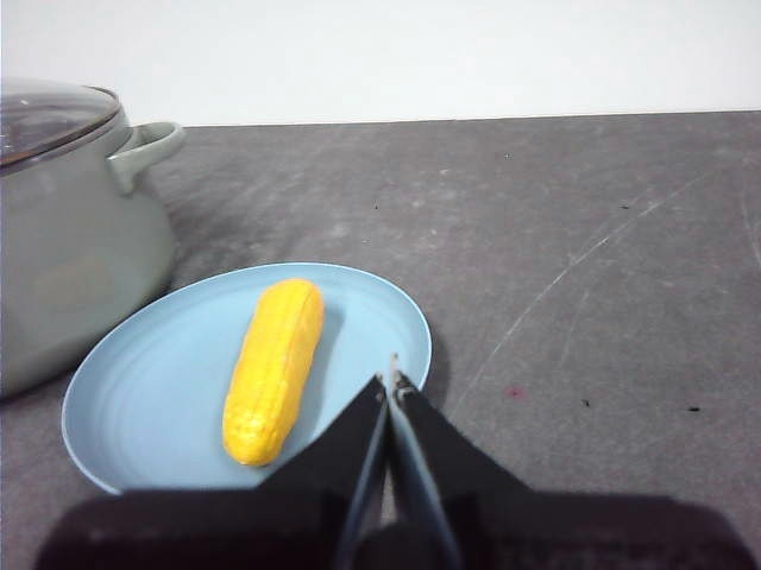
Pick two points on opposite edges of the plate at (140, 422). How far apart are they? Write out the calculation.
Physical size ≈ 19.8 cm
Opposite edges: (79, 467), (390, 284)
Size in pixels = √((390 − 79)² + (467 − 284)²) = 361 px
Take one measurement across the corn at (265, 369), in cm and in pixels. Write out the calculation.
Physical size ≈ 3.7 cm
Opposite edges: (237, 361), (304, 380)
Size in pixels = √((304 − 237)² + (380 − 361)²) = 70 px
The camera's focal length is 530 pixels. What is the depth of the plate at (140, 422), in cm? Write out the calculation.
Distance = focal length × physical size ÷ size in pixels = 530 × 19.8 ÷ 361 = 29.1 cm
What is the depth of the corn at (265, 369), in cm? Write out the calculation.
Distance = focal length × physical size ÷ size in pixels = 530 × 3.7 ÷ 70 = 28.0 cm
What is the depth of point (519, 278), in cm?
39.5
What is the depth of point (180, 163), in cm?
68.0
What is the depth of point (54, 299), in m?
0.300
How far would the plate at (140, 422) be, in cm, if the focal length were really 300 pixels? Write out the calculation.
Distance = focal length × physical size ÷ size in pixels = 300 × 19.8 ÷ 361 = 16.5 cm
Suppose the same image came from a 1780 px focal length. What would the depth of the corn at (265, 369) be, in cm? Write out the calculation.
Distance = focal length × physical size ÷ size in pixels = 1780 × 3.7 ÷ 70 = 94.1 cm
